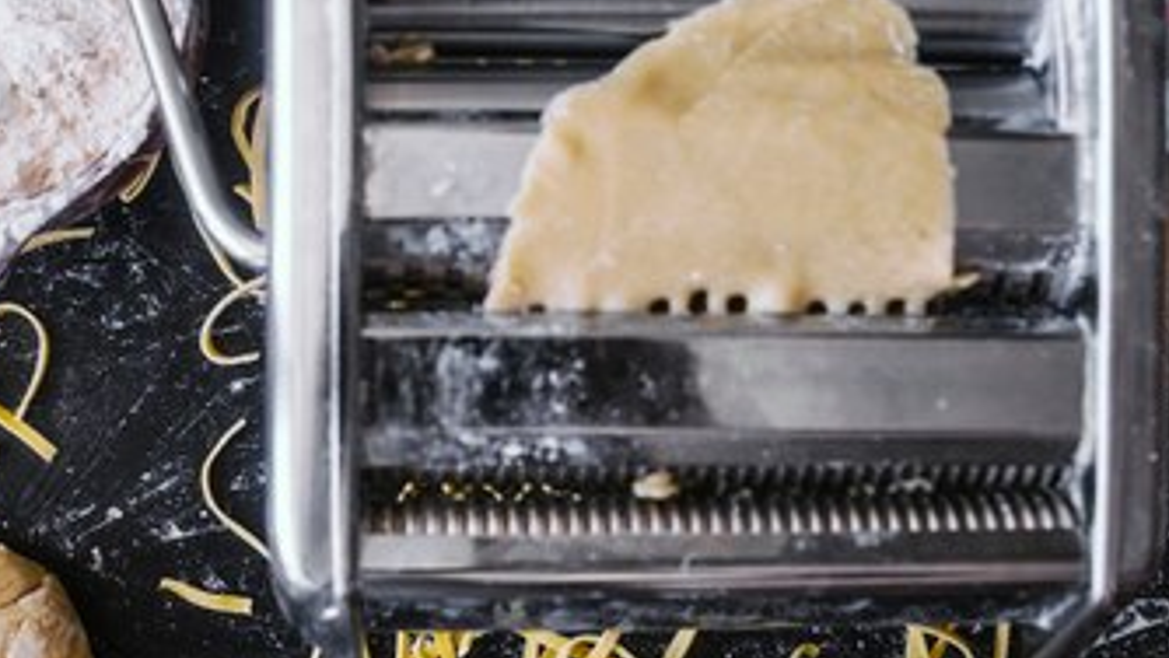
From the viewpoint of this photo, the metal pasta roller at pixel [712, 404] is 21.4 in away.
